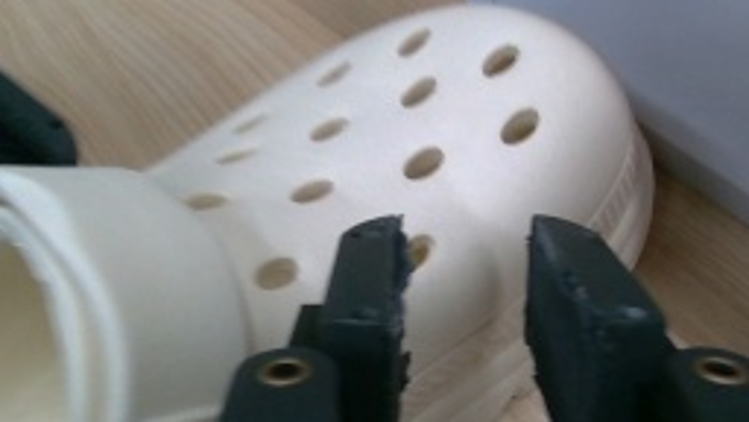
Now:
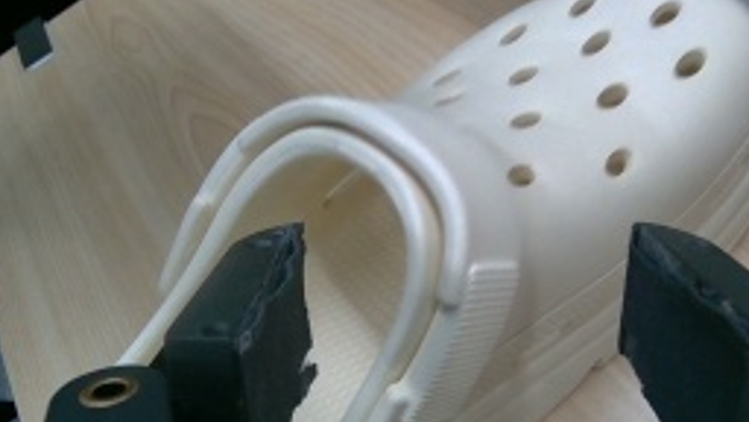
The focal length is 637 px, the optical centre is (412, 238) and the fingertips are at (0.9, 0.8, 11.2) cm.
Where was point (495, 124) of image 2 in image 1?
[272, 196]
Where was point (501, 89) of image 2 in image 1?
[299, 146]
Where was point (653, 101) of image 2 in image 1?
[470, 172]
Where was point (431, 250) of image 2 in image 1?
[94, 399]
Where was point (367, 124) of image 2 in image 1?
[34, 221]
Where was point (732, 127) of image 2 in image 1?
[565, 206]
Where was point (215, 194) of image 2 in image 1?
out of view
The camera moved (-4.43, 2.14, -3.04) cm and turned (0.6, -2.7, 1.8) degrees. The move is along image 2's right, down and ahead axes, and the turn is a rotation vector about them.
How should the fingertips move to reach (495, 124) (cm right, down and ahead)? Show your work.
In image 1: (272, 196)
Lens distortion: small
Corrected for the turn = (272, 196) rotated by (-0.6, 2.7, -1.8) degrees = (302, 207)
Parallax in x = 302 - 495 = -193 px
Pixels from centre = 302 - 412 = -110 px
Depth = (focal length * move right - pixels from centre * move ahead) / parallax = (637 * (-4.43) - (-110) * (-3.04)) / (-193) = (-2821.91 - 334.4) / (-193) = -3156.31 / (-193) = 16.4 cm
Right of the camera = (x - centre x) * depth / focal length = (495 - 412) * 16.4 / 637 = 2.1 cm
Down from the camera = (y - centre y) * depth / focal length = (124 - 238) * 16.4 / 637 = -2.9 cm
Offset = (right, down, depth) - fingertips = (2.1, -2.9, 16.4) - (0.9, 0.8, 11.2) = (1.2, -3.7, 5.2) cm
Is that point where the fingertips would close? no
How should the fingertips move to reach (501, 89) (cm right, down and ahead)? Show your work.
In image 1: (299, 146)
Lens distortion: small
Corrected for the turn = (299, 146) rotated by (-0.6, 2.7, -1.8) degrees = (327, 157)
Parallax in x = 327 - 501 = -174 px
Pixels from centre = 327 - 412 = -85 px
Depth = (focal length * move right - pixels from centre * move ahead) / parallax = (637 * (-4.43) - (-85) * (-3.04)) / (-174) = (-2821.91 - 258.4) / (-174) = -3080.31 / (-174) = 17.7 cm
Right of the camera = (x - centre x) * depth / focal length = (501 - 412) * 17.7 / 637 = 2.5 cm
Down from the camera = (y - centre y) * depth / focal length = (89 - 238) * 17.7 / 637 = -4.1 cm
Offset = (right, down, depth) - fingertips = (2.5, -4.1, 17.7) - (0.9, 0.8, 11.2) = (1.6, -4.9, 6.5) cm
Is that point where the fingertips would close? no
